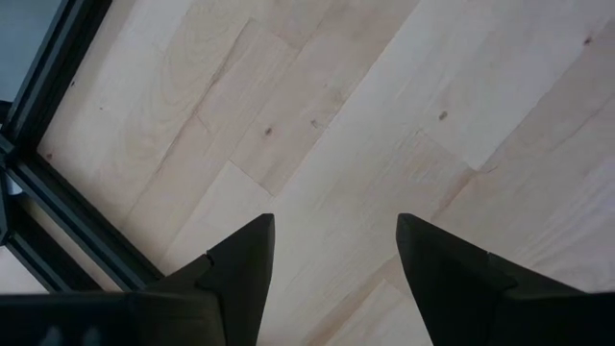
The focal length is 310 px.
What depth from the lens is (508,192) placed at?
7.42 inches

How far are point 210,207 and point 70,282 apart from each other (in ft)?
0.478

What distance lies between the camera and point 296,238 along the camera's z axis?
0.225 m

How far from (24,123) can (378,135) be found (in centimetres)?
29.9

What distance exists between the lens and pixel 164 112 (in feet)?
0.810

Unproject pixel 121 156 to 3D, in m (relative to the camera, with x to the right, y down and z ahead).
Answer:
(-0.159, -0.017, 0.260)

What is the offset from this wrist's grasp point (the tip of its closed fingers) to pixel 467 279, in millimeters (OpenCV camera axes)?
(24, 3, -42)

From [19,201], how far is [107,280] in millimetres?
107

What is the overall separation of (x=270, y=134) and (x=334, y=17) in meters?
0.090

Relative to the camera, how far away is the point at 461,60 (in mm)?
191

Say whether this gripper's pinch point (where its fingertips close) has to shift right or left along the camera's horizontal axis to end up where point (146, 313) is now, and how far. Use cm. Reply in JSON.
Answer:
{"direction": "left", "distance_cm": 2.9}

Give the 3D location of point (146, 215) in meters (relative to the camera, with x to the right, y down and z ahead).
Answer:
(-0.136, 0.033, 0.257)

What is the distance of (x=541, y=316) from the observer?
0.050 meters

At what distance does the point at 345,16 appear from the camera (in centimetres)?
20.7

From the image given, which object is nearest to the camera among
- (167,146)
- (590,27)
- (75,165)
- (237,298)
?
(237,298)

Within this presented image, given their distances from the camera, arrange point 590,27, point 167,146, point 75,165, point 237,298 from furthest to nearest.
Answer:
point 75,165
point 167,146
point 590,27
point 237,298

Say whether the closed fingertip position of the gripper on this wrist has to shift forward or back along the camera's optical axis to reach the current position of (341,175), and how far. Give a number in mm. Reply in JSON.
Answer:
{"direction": "forward", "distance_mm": 104}

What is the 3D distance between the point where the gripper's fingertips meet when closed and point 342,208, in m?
0.106

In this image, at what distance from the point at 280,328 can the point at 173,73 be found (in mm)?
213

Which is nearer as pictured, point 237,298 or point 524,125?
point 237,298

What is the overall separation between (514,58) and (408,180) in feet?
0.312

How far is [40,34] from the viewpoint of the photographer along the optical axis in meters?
0.270

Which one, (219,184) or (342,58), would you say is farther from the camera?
(219,184)

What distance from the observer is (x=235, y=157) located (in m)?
0.233

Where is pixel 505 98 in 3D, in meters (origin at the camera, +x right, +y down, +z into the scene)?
(0.118, -0.047, 0.186)

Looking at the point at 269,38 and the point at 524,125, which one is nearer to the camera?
the point at 524,125

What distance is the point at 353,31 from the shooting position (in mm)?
207
